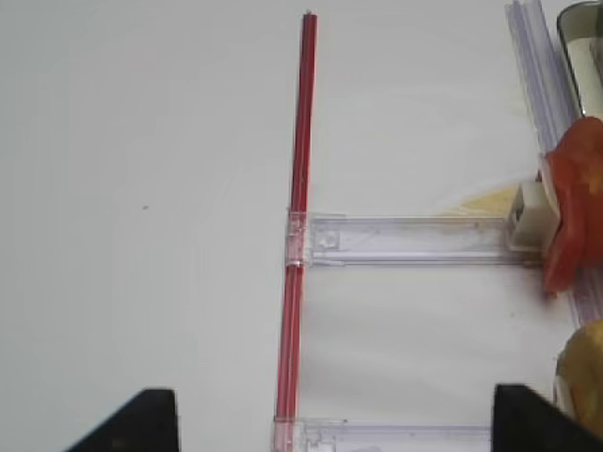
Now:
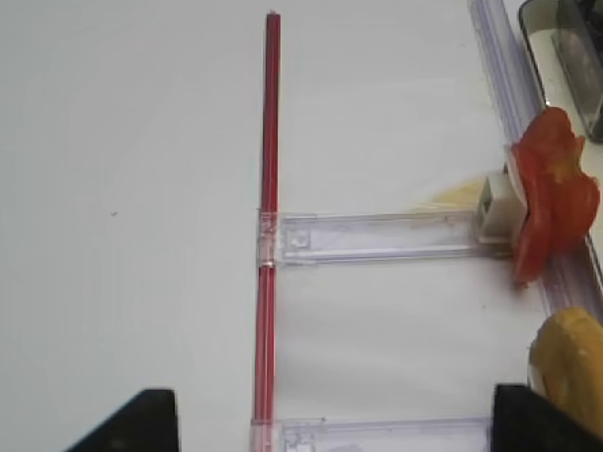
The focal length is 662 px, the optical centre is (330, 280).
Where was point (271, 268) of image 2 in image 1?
[299, 268]
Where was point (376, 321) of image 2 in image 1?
[401, 325]
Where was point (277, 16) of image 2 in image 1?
[313, 17]
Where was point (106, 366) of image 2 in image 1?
[132, 357]
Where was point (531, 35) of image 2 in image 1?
[570, 43]
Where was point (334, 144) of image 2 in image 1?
[365, 145]
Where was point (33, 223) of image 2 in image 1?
[66, 214]
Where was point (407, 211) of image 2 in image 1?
[437, 216]
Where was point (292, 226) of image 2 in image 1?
[321, 226]
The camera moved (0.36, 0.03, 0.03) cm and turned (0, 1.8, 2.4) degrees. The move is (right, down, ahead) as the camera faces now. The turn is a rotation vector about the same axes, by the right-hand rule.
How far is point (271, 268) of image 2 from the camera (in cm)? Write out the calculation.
Match in image 1: (299, 268)
Lens distortion: small
Without the rotation = (299, 268) rotated by (0, -1.8, -2.4) degrees = (278, 270)
Shift in x = 278 - 271 = 7 px, too small to triangulate
Depth ~ 39.7 cm
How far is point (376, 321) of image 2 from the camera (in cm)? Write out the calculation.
Match in image 1: (401, 325)
Lens distortion: small
Without the rotation = (401, 325) rotated by (0, -1.8, -2.4) degrees = (382, 322)
Shift in x = 382 - 376 = 6 px, too small to triangulate
Depth ~ 37.5 cm
